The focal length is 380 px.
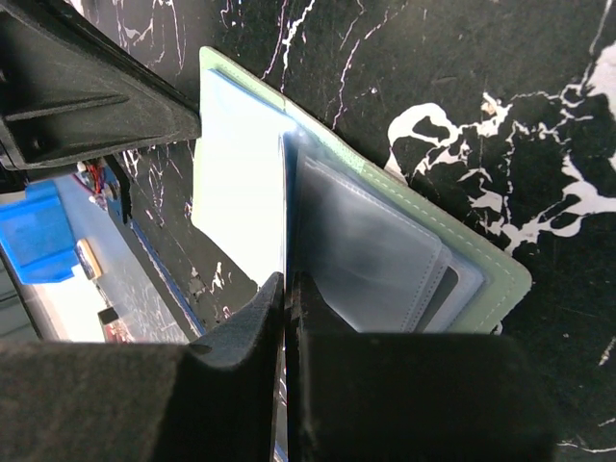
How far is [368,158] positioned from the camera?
0.124 meters

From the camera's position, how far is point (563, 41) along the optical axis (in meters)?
0.076

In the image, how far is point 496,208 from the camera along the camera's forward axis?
9.8 centimetres

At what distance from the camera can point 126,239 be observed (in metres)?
0.423

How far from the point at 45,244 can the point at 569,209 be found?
2.853 feet

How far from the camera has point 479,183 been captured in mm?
99

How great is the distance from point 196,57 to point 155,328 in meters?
0.410

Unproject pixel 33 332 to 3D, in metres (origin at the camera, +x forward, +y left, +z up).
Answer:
(1.958, 1.441, -0.512)

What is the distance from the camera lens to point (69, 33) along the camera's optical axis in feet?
0.510

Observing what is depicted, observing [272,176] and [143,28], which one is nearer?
[272,176]

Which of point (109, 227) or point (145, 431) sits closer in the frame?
point (145, 431)

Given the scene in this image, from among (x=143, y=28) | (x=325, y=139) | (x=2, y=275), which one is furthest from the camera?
(x=2, y=275)

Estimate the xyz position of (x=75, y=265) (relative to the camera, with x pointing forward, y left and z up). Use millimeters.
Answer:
(810, 503, -66)

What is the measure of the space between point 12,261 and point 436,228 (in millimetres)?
852

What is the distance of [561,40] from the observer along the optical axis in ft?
0.249

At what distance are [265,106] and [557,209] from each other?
0.106 metres

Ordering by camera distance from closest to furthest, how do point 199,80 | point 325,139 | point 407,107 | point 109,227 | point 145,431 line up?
1. point 145,431
2. point 407,107
3. point 325,139
4. point 199,80
5. point 109,227

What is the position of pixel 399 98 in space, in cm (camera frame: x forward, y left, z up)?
(10.7, -2.6, 3.9)

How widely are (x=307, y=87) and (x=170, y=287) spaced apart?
0.275m

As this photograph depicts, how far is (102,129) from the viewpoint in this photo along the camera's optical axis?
0.586 feet

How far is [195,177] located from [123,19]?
0.344 feet

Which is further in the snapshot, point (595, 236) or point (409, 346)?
point (595, 236)

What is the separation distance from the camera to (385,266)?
4.79 inches
